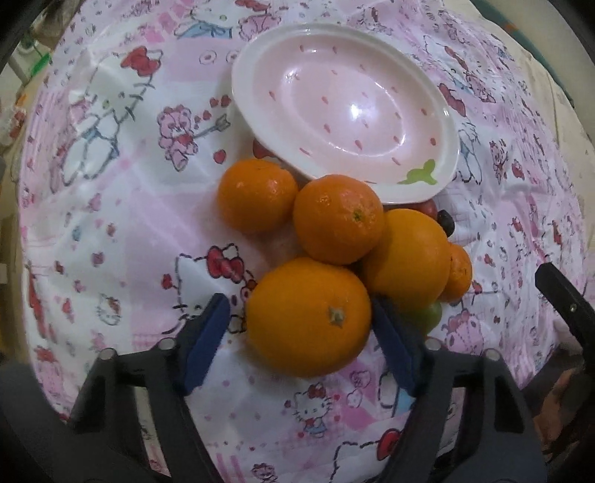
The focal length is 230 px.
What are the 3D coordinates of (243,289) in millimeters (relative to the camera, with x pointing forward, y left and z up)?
(124, 31, -29)

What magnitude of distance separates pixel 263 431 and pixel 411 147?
0.787 ft

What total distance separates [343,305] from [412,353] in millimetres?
36

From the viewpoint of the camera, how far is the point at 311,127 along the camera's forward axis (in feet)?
0.515

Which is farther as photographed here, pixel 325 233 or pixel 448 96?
pixel 448 96

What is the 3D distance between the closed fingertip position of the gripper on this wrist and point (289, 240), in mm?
34

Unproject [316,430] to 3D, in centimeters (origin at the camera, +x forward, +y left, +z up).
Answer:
(10.4, -1.1, -11.9)

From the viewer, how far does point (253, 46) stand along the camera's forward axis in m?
0.134

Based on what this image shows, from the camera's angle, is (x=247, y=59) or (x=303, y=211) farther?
(x=247, y=59)

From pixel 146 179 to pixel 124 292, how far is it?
6.8 centimetres

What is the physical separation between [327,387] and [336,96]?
21.9 centimetres

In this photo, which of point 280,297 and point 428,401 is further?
point 280,297

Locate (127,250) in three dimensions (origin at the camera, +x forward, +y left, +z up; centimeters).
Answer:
(10.1, 9.5, -0.7)

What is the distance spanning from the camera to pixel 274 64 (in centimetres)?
14.9

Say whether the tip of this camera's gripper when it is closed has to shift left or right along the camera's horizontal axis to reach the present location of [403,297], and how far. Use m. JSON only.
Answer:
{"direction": "right", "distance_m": 0.053}

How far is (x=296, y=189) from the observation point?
0.382 feet

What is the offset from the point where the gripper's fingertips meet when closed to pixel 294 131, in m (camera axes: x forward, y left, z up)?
(0.019, 0.003, 0.110)

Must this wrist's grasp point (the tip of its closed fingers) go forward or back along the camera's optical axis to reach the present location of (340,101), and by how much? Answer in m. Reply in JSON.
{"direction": "forward", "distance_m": 0.037}

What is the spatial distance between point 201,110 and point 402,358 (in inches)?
7.11

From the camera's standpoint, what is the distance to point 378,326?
0.311ft

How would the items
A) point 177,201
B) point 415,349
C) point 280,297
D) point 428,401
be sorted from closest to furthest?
point 428,401
point 415,349
point 280,297
point 177,201

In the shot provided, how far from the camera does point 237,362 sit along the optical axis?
107 millimetres

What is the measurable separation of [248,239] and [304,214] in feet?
0.148

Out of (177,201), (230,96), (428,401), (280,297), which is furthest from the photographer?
(230,96)

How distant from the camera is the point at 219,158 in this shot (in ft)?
0.437

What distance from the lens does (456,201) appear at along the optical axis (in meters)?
0.165

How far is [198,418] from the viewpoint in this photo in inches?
3.59
